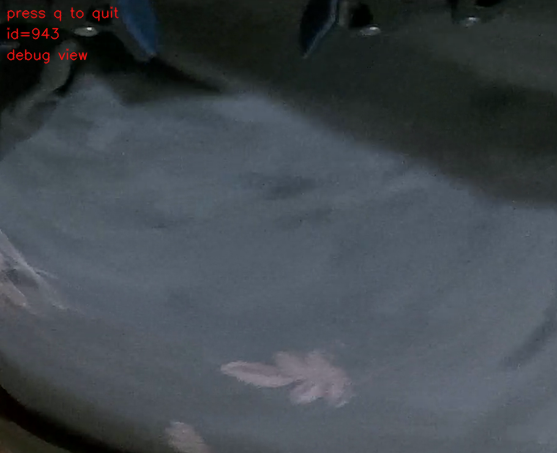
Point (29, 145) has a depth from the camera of 32 centimetres.
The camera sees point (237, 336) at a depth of 37 centimetres.
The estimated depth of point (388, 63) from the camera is 20 centimetres.
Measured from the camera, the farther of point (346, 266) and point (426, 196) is point (346, 266).
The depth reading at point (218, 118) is 25 centimetres.
